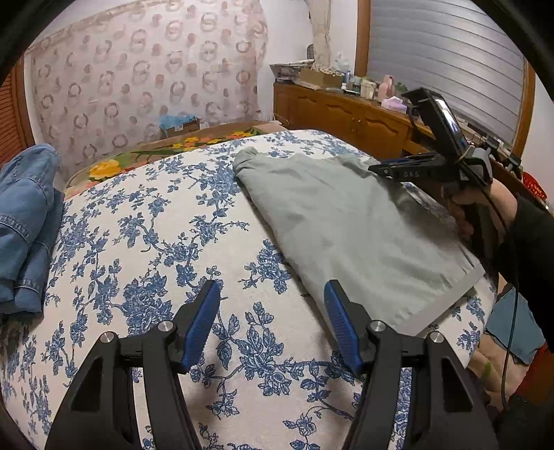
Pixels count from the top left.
Question: Find a bed and give the pixel.
Answer: <145, 263>

Question: I want to know how far point <125, 350> is from point <280, 255>. In m, please. Tell me briefly.
Answer: They're about 0.143 m apart.

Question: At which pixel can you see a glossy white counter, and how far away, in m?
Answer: I'd need a view that shows the glossy white counter, and this one doesn't.

Question: Between point <353, 343> and point <300, 269>, what's closest to the camera? Tell me briefly.
Answer: Closer: point <353, 343>

